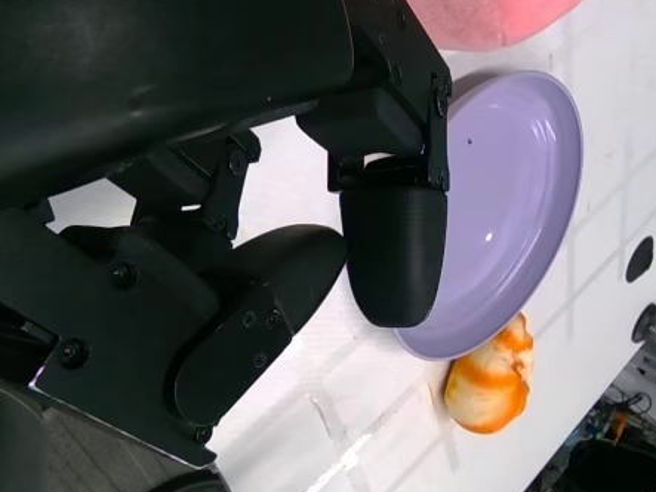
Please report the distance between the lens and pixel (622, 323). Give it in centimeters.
approximately 72 centimeters
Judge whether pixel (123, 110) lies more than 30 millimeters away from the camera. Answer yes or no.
yes
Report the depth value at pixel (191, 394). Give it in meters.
approximately 0.10 meters
